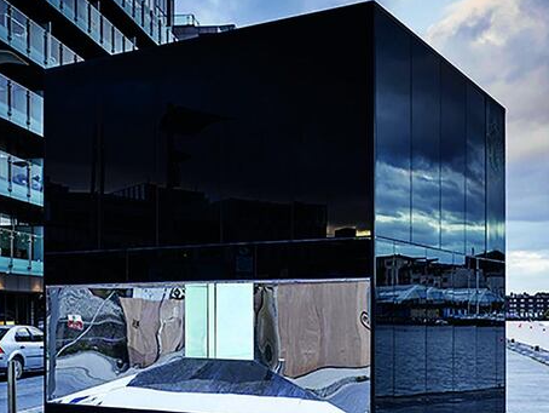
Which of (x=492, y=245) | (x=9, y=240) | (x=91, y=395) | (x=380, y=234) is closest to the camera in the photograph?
(x=380, y=234)

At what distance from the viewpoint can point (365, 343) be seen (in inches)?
375

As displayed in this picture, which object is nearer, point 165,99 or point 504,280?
point 165,99

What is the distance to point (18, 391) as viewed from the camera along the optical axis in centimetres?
2155

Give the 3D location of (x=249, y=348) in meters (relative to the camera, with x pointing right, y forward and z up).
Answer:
(-0.29, 10.59, -1.65)

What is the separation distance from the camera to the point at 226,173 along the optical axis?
418 inches

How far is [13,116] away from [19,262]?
21.4 feet

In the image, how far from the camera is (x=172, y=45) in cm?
1134

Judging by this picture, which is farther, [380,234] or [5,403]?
[5,403]

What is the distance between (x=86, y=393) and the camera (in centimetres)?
1186

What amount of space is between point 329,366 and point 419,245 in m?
2.00

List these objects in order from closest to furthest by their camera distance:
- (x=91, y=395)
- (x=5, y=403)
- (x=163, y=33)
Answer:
(x=91, y=395) < (x=5, y=403) < (x=163, y=33)

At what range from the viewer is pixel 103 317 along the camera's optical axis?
11713 millimetres

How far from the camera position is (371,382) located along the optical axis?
9436mm

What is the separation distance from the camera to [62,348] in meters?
12.2

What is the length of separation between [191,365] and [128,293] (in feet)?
4.30

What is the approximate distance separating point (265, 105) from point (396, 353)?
318 cm

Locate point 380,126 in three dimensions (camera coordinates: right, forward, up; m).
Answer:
(1.17, 9.79, 0.88)

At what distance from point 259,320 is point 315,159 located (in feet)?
6.62

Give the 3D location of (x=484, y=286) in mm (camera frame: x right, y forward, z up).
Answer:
(3204, 13599, -1218)

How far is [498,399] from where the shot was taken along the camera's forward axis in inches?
540

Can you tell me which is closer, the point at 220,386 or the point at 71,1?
the point at 220,386

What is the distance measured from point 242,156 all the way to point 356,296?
2.18m
